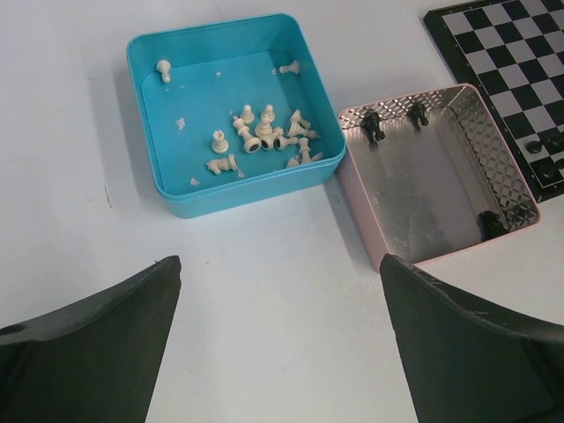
<question>Tell me how much farther the gripper must advance to line up with the blue tray seen at <226, 62>.</question>
<answer>319 millimetres</answer>
<question>How much do the fingers need to go left or right to get in line with the blue tray seen at <226, 62>?</question>
<answer>67 millimetres to the left</answer>
